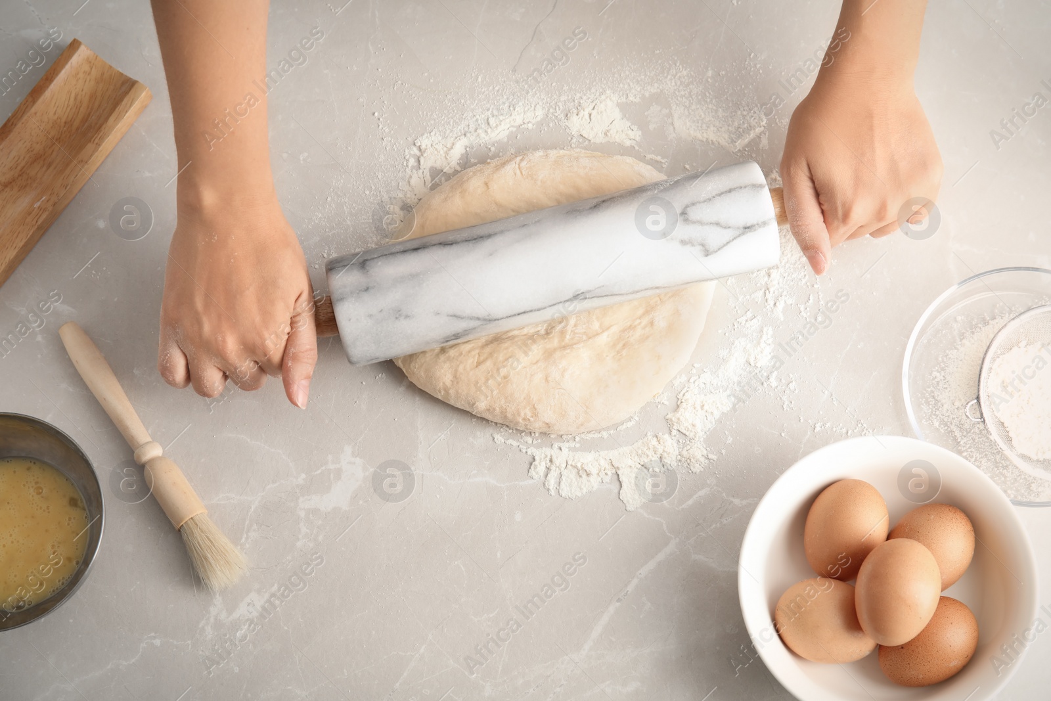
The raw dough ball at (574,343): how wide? 0.177 metres.
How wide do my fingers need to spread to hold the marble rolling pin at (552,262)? 0.059 metres.
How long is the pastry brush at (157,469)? 0.192 metres.
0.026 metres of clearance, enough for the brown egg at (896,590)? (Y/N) N.
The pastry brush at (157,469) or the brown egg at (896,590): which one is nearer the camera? The brown egg.
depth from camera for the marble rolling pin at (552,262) 0.448 metres.
